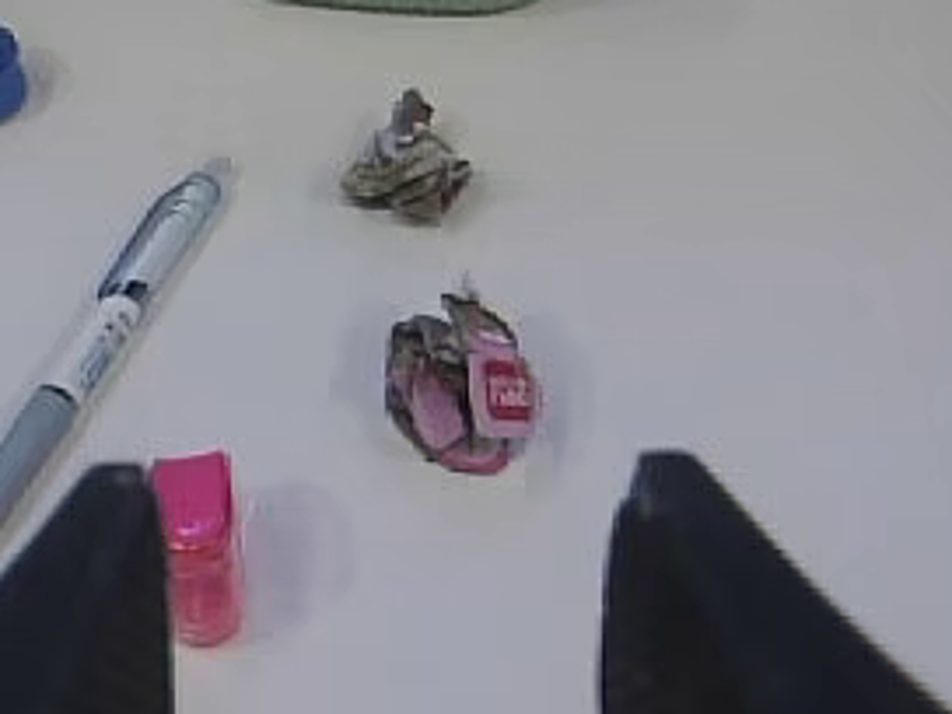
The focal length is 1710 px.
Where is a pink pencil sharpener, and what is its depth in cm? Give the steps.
Pixel: (187, 484)
Opposite edges: (188, 455), (211, 646)
Size in pixels = √((211 - 188)² + (646 - 455)²) = 192 px
Physical size ≈ 4.4 cm
Depth = focal length · physical size / size in pixels = 1710 · 4.4 / 192 = 39.2 cm
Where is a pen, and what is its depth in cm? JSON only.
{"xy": [187, 211], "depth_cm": 48.7}
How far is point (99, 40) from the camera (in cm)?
55.5
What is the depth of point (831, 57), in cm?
53.8
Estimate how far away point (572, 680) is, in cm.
39.1
